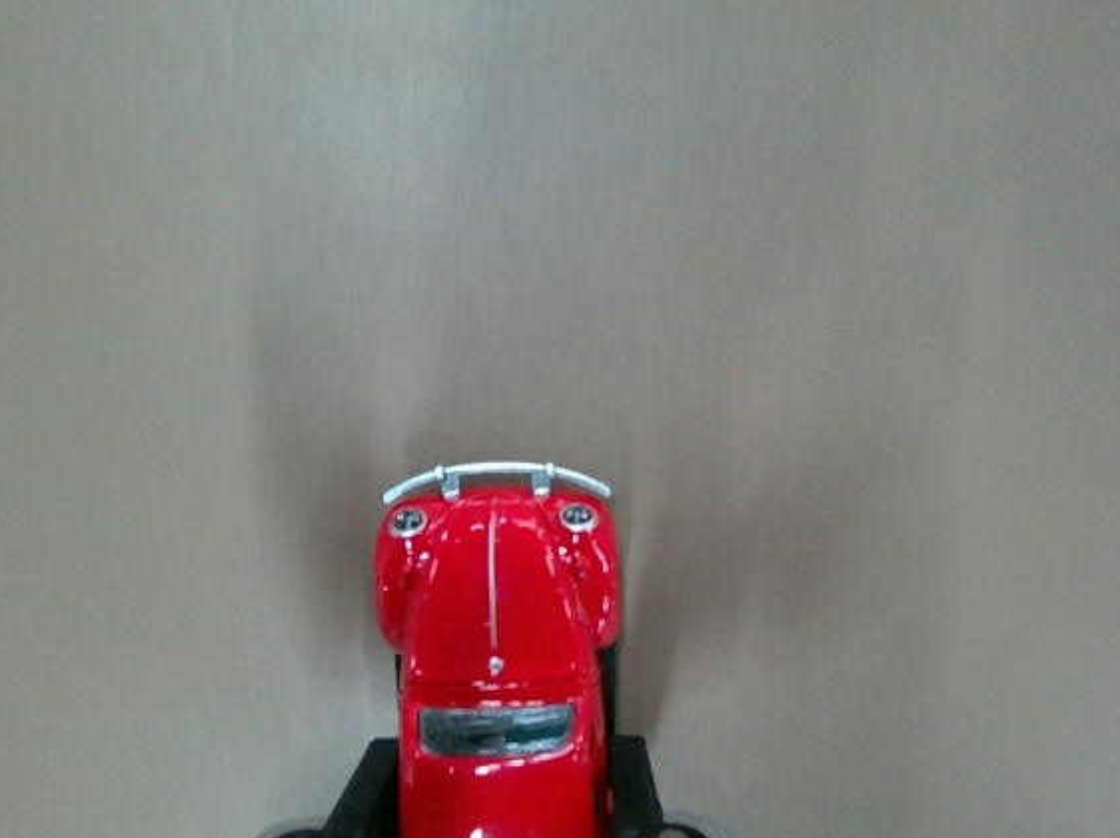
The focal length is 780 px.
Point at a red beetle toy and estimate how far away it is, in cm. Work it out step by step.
Position in the image: (500, 609)
Endpoints: (402, 710), (607, 710)
Size in pixels = 607 - 402 = 205 px
Real size ~ 3.7 cm
Distance from the camera = focal length * real size / size in pixels = 780 * 3.7 / 205 = 14.1 cm
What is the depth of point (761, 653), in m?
0.161
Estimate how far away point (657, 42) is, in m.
0.142
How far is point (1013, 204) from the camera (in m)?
0.149
